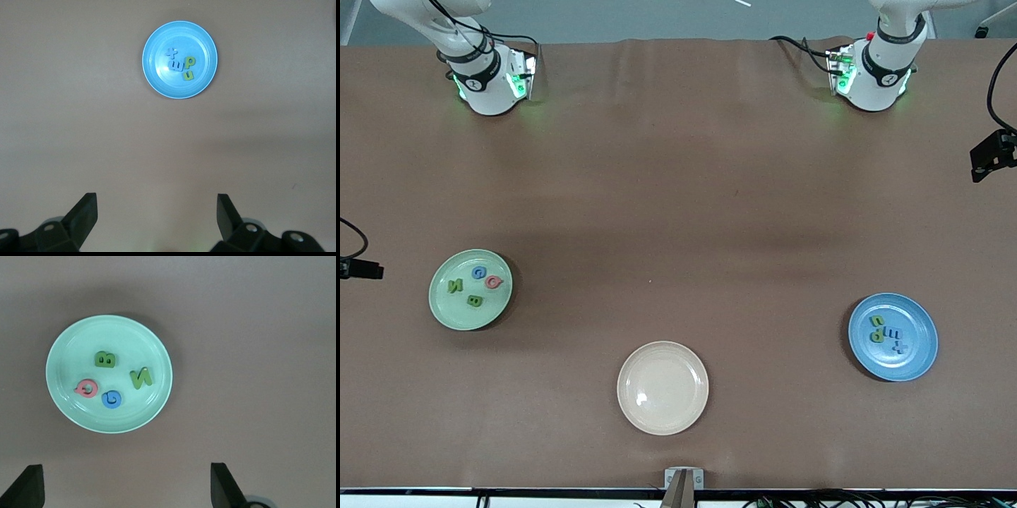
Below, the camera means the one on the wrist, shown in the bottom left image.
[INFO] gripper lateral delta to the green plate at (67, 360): 11.3 centimetres to the left
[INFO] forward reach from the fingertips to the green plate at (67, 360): 30.1 centimetres
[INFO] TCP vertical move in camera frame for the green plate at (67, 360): up
